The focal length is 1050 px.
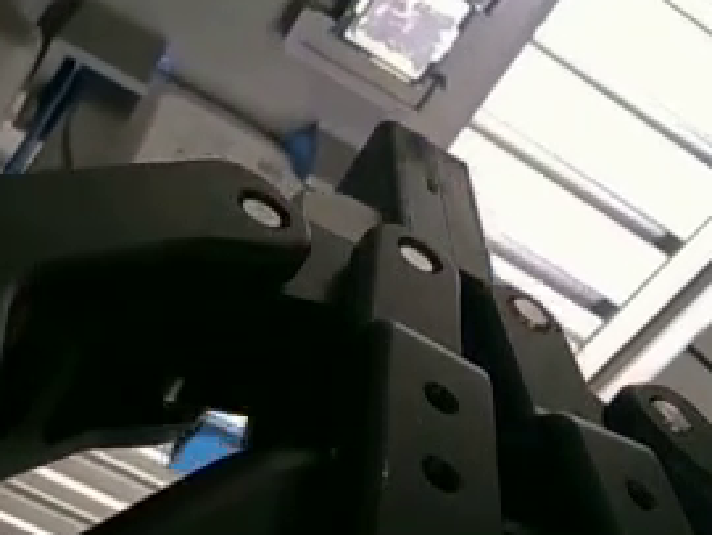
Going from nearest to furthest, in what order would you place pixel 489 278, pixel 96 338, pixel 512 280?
pixel 96 338 < pixel 489 278 < pixel 512 280

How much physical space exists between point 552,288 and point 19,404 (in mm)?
354

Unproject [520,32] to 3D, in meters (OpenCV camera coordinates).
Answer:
(0.058, -0.082, 0.359)

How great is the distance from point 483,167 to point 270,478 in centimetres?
32.3

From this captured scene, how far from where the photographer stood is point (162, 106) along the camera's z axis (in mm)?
351

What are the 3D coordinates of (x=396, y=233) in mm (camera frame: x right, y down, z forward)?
(5, -4, 121)

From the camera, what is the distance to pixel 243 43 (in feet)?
1.192

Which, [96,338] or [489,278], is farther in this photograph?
[489,278]

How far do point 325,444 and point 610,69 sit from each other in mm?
311

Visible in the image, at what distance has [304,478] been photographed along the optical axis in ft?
0.286

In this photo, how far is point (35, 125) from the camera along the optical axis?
0.314 meters

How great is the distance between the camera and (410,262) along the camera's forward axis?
4.66 inches

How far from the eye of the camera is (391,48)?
351 millimetres

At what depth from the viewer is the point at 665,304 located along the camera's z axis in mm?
435

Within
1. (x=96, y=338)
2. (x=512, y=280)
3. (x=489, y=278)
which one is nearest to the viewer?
(x=96, y=338)

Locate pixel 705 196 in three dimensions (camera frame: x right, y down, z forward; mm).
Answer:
(136, -28, 403)

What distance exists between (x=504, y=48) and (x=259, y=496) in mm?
300

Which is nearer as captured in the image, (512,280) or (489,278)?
(489,278)

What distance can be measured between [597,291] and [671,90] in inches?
3.65

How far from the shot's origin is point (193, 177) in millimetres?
110

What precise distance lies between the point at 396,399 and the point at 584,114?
0.315 metres

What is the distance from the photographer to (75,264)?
90mm
